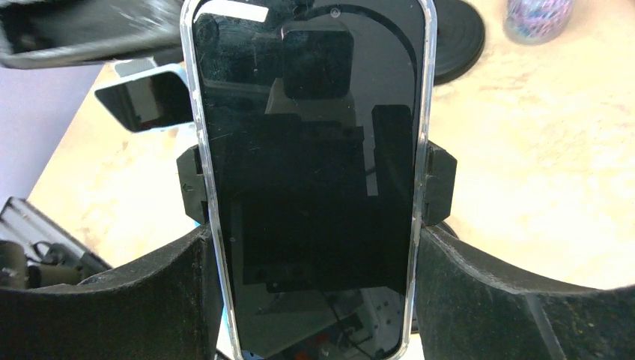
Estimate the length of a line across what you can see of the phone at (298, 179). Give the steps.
Physical span ~ 7.1 cm
Opposite edges: (205, 179), (422, 179)
Span in pixels = 422 - 205 = 217 px
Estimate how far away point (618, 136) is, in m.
0.281
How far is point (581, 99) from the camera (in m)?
0.300
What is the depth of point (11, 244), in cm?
38.4
